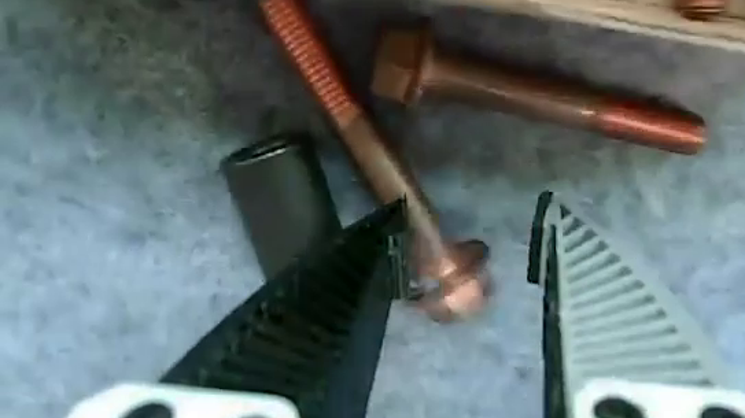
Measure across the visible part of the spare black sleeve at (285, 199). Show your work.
Physical span ≈ 1.7 cm
Edge pixels: (241, 218), (327, 183)
Span in the image = √((327 − 241)² + (218 − 183)²) = 93 px
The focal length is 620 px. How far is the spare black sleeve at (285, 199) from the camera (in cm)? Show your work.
Depth = focal length × physical span ÷ span in the image = 620 × 1.7 ÷ 93 = 11.3 cm
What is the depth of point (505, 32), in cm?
12.6
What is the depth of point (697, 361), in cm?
8.3
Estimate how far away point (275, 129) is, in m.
0.125
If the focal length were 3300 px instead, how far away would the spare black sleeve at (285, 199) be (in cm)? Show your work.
Depth = focal length × physical span ÷ span in the image = 3300 × 1.7 ÷ 93 = 60.3 cm
